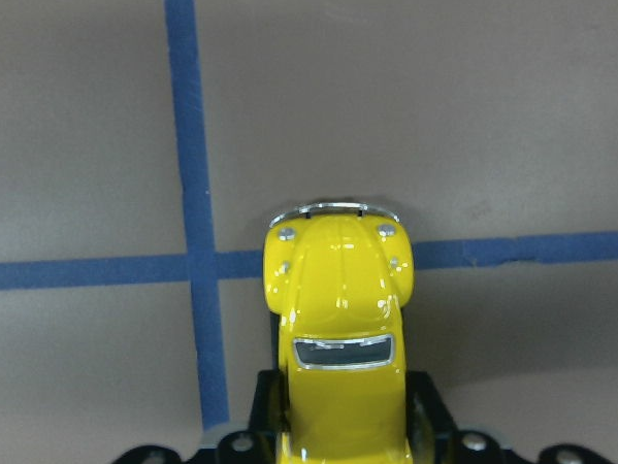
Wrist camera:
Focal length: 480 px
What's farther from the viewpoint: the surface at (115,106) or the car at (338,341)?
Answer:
The surface at (115,106), by depth.
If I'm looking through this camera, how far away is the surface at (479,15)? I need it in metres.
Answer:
Approximately 0.162 metres.
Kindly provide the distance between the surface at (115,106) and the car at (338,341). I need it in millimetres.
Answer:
roughly 110 millimetres
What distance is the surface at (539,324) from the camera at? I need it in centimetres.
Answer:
It's roughly 17.7 centimetres from the lens.
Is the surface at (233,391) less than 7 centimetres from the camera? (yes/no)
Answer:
no
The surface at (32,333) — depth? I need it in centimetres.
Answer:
Depth: 17.5 centimetres.
